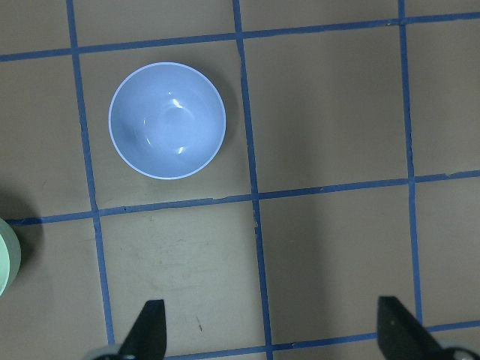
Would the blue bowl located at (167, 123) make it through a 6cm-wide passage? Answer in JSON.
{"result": false}
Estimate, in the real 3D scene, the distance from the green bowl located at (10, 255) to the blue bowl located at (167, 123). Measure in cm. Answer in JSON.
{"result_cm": 27.5}
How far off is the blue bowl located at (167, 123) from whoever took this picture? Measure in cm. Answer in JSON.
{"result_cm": 50.9}
